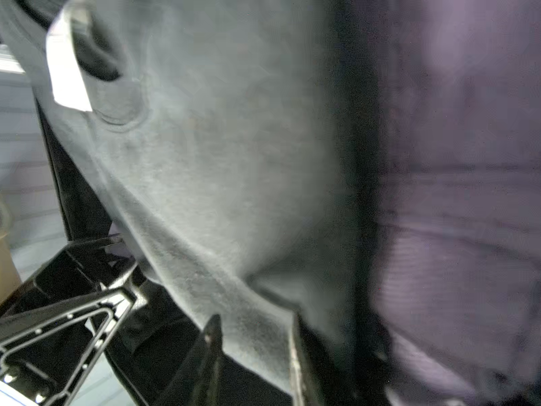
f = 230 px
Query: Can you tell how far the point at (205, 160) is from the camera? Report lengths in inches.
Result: 2.8 inches
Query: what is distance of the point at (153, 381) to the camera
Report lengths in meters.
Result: 0.192 meters
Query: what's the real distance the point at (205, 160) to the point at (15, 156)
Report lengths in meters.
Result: 0.702 meters
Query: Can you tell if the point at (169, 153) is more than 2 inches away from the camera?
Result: Yes
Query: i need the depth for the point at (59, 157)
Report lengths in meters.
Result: 0.228 meters
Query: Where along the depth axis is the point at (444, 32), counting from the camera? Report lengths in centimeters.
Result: 4.3 centimeters
